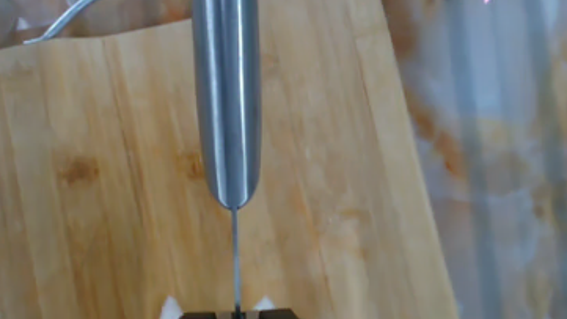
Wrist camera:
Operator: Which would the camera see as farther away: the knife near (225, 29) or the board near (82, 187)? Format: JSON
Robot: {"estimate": "board"}
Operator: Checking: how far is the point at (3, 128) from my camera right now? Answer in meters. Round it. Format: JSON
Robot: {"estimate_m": 0.35}
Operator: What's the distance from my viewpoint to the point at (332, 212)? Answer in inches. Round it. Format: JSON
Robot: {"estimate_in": 14}
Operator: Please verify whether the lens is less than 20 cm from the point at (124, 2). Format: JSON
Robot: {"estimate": false}
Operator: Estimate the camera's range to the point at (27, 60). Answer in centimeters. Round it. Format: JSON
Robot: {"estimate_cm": 36}
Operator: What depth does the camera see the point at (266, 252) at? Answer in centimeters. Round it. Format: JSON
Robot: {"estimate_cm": 35}
